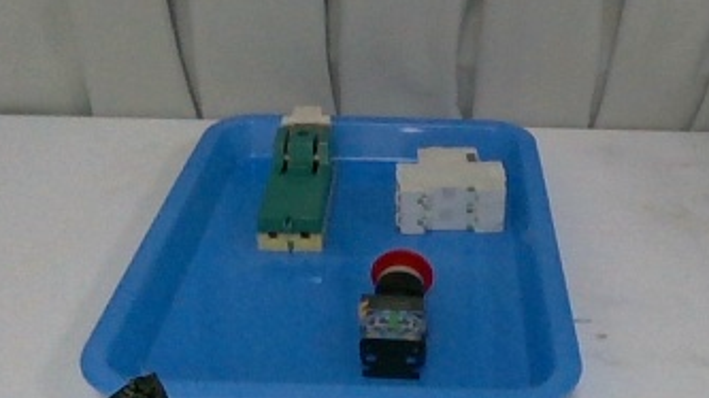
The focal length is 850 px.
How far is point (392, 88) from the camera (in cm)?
73.5
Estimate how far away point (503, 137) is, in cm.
68.4
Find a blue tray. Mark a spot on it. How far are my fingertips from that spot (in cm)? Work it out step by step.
Where the fingertips would meet: pixel (497, 387), depth ≈ 10.2 cm
Blue tray: pixel (213, 303), depth ≈ 53.8 cm
Ahead = object depth - fingertip depth = 53.8 - 10.2 = 43.6 cm
Right of the fingertips ≈ -14.1 cm
Down from the fingertips ≈ 3.8 cm
Distance = √(ahead² + right² + down²) = √(43.6² + (-14.1)² + 3.8²) = 46.0 cm
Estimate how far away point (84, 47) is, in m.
0.719
